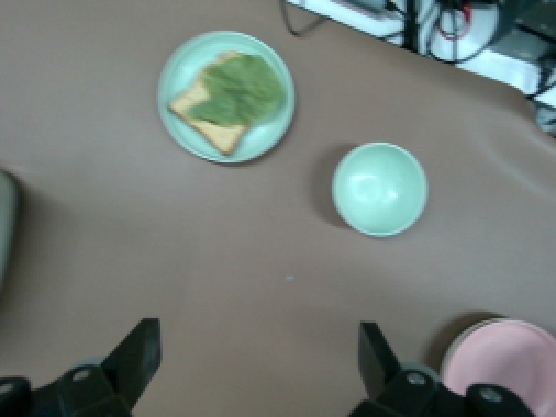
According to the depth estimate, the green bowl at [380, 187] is 53 centimeters from the camera.
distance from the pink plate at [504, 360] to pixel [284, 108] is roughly 53 centimeters
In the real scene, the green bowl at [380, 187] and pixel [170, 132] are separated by 34 centimeters, point to point.
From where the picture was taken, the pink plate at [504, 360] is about 53 centimeters away.
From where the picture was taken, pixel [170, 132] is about 53 centimeters away.
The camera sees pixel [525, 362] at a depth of 53 centimeters.
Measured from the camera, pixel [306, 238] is 54 centimeters away.
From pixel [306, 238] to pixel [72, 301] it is 38 centimeters.
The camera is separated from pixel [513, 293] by 55 centimeters.
